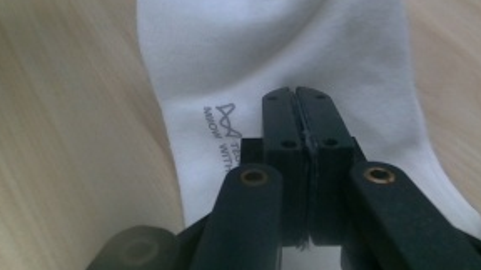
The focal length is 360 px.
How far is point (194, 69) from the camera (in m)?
0.12
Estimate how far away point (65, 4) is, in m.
0.18
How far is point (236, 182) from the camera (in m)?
0.06
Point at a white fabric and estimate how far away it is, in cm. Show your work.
Pixel: (271, 12)
Opposite edges: (165, 114), (407, 51)
Span in pixels = √((407 - 165)² + (114 - 51)²) = 250 px
Physical span ≈ 7.7 cm
Distance = focal length × physical span / span in pixels = 360 × 7.7 / 250 = 11.1 cm
